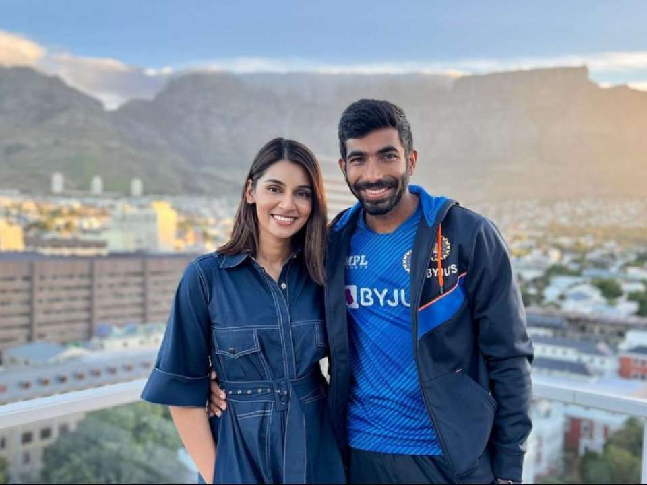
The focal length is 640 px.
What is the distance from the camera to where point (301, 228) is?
1.48 meters

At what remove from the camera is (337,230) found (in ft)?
5.27

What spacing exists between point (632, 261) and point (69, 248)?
65.4ft

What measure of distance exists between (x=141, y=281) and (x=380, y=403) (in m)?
24.1

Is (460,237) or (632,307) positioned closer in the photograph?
(460,237)

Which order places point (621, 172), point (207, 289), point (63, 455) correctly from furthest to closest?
point (621, 172)
point (63, 455)
point (207, 289)

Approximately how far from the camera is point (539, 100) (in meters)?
25.9

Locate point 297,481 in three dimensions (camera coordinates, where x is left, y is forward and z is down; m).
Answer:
(0.05, 1.33, 0.50)

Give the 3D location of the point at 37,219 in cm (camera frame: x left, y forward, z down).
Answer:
(1110, 2503, -90)

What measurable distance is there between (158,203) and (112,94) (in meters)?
12.1

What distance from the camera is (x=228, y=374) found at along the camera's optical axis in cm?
138

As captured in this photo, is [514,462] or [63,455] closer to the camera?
[514,462]

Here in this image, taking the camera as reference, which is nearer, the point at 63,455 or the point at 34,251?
the point at 63,455

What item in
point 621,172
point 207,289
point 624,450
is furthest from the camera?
point 621,172

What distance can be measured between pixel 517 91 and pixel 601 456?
24.6 metres

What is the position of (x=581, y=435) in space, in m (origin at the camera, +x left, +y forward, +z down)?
(-1.16, 2.87, 0.87)

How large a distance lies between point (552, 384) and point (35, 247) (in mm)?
25633

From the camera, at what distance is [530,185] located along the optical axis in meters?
22.2

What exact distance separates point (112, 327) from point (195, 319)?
23.0 meters

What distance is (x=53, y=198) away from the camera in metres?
25.9

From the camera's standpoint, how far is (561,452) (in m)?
2.92

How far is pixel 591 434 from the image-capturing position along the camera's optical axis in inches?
114

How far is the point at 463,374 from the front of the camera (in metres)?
1.47
